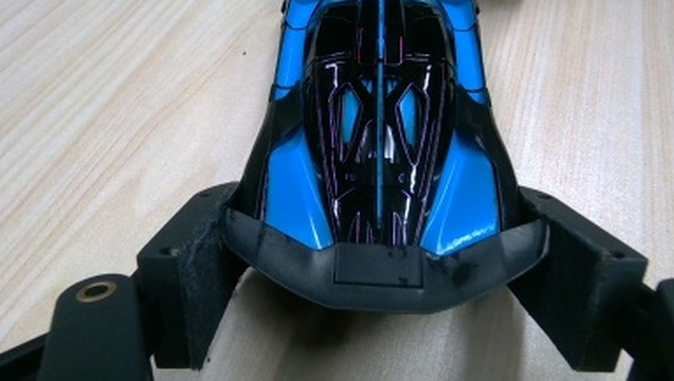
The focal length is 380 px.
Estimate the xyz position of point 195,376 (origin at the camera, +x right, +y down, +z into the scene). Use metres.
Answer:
(-0.036, 0.047, 0.096)

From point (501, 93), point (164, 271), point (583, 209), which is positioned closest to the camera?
point (164, 271)

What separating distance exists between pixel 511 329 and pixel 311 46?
90mm

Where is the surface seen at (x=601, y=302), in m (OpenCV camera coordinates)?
(0.044, 0.019, 0.064)

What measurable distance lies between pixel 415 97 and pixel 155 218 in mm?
88

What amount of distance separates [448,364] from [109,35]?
0.180 m

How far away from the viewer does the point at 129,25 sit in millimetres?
164

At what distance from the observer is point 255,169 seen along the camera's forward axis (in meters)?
0.085

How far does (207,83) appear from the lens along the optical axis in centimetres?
14.6

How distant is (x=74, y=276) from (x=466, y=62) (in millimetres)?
126

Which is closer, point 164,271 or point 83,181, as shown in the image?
point 164,271

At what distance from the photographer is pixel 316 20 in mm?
100

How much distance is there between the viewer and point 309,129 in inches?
3.46

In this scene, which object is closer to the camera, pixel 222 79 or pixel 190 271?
pixel 190 271

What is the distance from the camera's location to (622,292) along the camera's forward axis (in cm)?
6.3

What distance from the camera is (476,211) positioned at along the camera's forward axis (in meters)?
0.077

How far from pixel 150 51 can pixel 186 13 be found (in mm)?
26

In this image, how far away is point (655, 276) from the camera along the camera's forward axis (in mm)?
103

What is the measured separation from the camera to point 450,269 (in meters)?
0.068

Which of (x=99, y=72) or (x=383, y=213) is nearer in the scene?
(x=383, y=213)

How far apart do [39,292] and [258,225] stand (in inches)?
3.29

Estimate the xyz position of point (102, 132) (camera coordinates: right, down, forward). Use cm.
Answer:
(-8.5, -2.1, 13.7)

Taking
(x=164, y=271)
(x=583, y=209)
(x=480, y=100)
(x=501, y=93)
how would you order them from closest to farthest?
(x=164, y=271)
(x=480, y=100)
(x=583, y=209)
(x=501, y=93)
